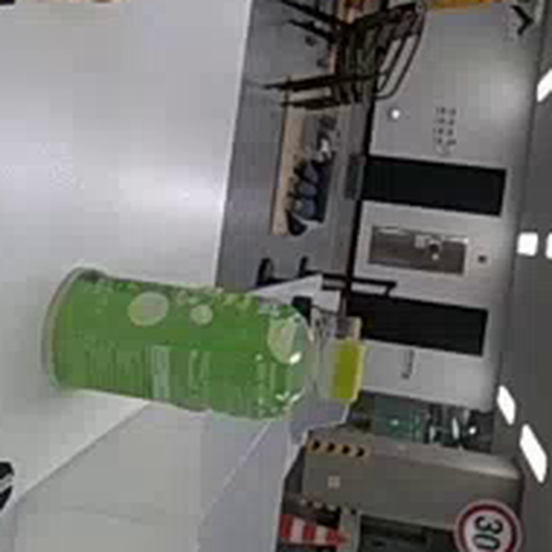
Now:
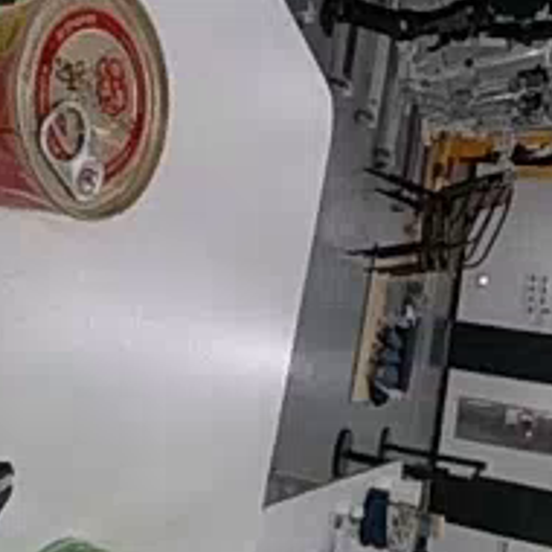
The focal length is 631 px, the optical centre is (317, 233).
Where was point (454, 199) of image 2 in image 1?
[367, 30]
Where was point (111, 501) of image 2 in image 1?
[109, 249]
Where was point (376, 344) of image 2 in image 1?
[293, 178]
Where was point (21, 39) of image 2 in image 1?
out of view
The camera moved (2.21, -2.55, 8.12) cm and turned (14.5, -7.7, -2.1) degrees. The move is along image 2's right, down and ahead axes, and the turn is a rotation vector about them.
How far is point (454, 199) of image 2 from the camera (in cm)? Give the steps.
Same point in image 1: (367, 30)
Lens distortion: small
Without the rotation = (367, 30) rotated by (-14.5, 7.7, 2.1) degrees = (454, 198)
Disparity in y = 198 - 199 = -1 px, too small to triangulate
Estimated depth: about 391.4 cm
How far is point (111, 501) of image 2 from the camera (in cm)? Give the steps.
Same point in image 1: (109, 249)
Lens distortion: small
Without the rotation = (109, 249) rotated by (-14.5, 7.7, 2.1) degrees = (191, 404)
Disparity in y = 404 - 501 = -97 px
Pixels from centre = 404 - 233 = 171 px
Depth = (focal length * move down - pixels from centre * move ahead) / disparity = (631 * (-2.55) - 171 * 8.12) / (-97) = (-1609.05 - 1388.52) / (-97) = -2997.57 / (-97) = 30.9 cm
